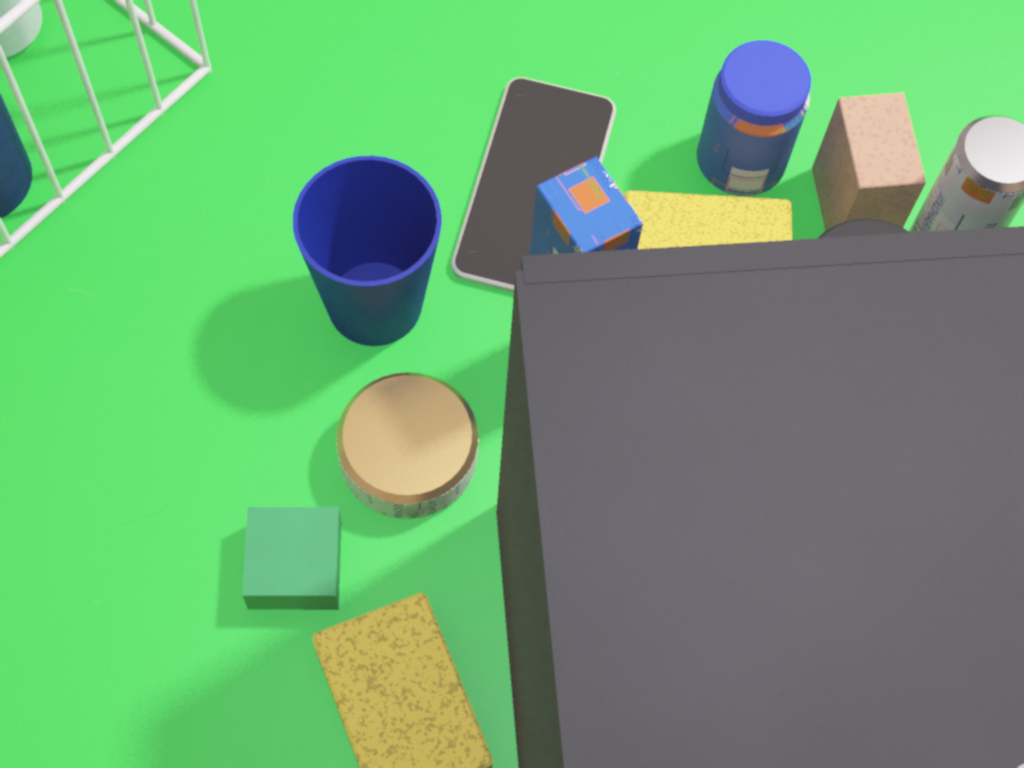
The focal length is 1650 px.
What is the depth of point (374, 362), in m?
1.041
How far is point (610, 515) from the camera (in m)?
0.671
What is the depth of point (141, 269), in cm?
106.2
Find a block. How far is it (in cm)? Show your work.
Pixel: (292, 558)
Opposite edges: (292, 507), (292, 609)
Size in pixels = 609 − 507 = 102 px
Real size ≈ 5.9 cm
Depth = focal length × real size ÷ size in pixels = 1650 × 5.9 ÷ 102 = 95.4 cm
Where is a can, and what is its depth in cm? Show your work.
Pixel: (407, 445)
Opposite edges: (407, 372), (407, 518)
Size in pixels = 518 − 372 = 146 px
Real size ≈ 8.8 cm
Depth = focal length × real size ÷ size in pixels = 1650 × 8.8 ÷ 146 = 99.5 cm
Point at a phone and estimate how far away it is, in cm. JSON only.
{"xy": [520, 161], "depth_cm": 109.5}
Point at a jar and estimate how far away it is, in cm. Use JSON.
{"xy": [753, 117], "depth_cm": 101.3}
